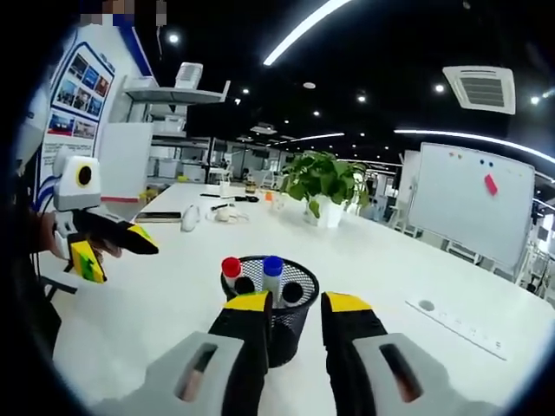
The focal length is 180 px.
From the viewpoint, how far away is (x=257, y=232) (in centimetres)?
55.5

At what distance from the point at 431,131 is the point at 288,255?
4.298 m

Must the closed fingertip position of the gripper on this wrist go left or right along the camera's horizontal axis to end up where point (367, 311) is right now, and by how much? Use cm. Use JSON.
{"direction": "right", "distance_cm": 2.7}

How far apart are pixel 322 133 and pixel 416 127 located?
2.590m

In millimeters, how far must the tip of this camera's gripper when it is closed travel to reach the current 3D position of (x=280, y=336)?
56

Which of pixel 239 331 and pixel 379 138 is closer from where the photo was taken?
pixel 239 331

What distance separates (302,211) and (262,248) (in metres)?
0.613

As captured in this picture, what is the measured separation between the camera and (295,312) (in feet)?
0.409

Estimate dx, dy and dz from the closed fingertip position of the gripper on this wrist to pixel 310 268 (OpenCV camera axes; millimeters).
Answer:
(34, 67, 264)

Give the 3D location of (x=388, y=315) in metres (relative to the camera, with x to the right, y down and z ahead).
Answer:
(0.166, 0.175, 0.243)

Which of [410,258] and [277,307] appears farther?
[410,258]

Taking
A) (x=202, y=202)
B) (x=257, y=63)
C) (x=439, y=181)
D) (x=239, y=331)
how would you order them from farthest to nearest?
1. (x=257, y=63)
2. (x=439, y=181)
3. (x=202, y=202)
4. (x=239, y=331)

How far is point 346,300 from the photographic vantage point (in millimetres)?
92

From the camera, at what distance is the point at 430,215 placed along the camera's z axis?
0.940 m

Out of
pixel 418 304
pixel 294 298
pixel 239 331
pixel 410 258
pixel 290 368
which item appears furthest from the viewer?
pixel 410 258

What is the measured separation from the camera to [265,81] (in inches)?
114.69

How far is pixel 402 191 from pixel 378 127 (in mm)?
1887

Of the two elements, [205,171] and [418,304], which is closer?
[418,304]

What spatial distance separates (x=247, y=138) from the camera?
4.921m

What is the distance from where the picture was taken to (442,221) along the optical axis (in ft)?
2.818

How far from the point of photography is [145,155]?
1448mm

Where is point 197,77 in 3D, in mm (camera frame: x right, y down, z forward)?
(-1283, -1866, 1768)

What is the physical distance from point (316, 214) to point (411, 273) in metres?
0.378

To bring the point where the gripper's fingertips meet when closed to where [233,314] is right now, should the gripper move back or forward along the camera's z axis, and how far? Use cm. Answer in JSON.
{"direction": "back", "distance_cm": 5.1}

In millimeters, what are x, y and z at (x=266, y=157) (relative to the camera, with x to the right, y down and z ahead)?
(-659, -1550, 4947)

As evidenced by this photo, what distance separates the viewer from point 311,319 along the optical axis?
0.758ft

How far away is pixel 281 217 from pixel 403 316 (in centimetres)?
62.8
